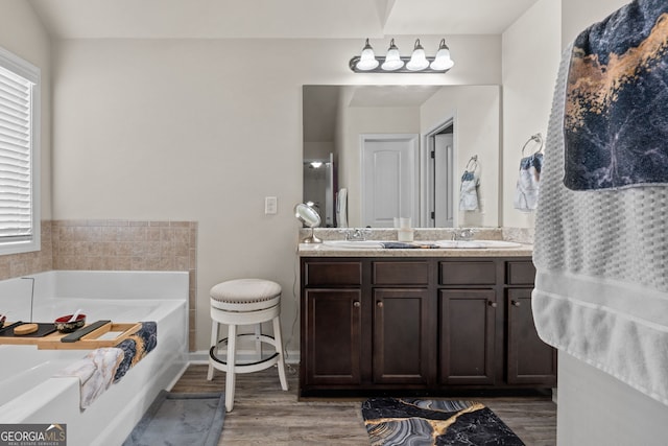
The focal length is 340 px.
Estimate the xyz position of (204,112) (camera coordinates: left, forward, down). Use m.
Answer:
(0.95, 2.45, -0.81)

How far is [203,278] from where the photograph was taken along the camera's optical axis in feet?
8.13

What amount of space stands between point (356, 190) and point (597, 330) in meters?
1.91

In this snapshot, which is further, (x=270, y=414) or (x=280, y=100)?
(x=280, y=100)

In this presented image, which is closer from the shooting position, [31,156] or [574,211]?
[574,211]

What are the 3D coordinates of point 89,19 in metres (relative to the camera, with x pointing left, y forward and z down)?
(1.70, 2.34, -1.42)

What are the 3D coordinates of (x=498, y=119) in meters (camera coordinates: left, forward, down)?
(-1.20, 2.45, -0.75)

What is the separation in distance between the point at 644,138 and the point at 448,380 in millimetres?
1748

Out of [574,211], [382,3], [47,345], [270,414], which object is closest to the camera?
[574,211]

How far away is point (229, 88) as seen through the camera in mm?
2453

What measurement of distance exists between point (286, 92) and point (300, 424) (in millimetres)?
2137

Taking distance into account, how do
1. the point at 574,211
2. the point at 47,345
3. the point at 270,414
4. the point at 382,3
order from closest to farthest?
the point at 574,211 → the point at 47,345 → the point at 270,414 → the point at 382,3

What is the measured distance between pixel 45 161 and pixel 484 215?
3209 mm

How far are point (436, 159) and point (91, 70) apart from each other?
103 inches

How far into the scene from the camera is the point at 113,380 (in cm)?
147

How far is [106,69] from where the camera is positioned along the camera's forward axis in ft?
8.00

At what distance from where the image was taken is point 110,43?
2434 mm

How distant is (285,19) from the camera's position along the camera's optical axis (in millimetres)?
2357

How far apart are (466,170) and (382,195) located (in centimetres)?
66

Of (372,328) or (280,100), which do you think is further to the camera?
(280,100)

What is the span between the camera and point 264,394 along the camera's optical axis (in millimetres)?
2041

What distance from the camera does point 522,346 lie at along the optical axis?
6.41 feet

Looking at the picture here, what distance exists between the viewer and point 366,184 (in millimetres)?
2469
